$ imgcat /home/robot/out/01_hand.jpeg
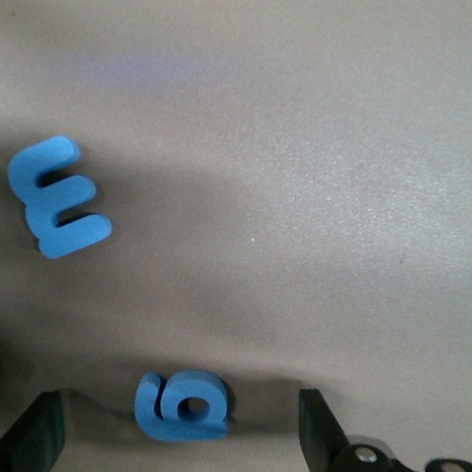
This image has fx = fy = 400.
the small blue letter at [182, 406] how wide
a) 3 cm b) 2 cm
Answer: a) 3 cm
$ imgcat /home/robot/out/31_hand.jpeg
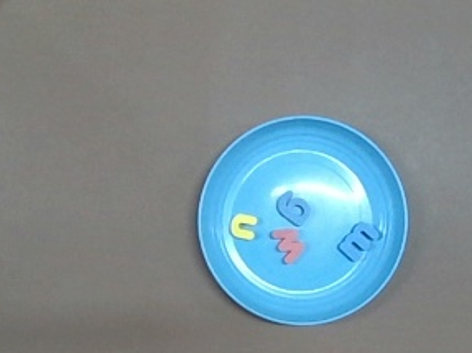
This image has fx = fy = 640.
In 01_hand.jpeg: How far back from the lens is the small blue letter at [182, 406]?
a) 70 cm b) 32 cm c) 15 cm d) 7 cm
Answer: c) 15 cm
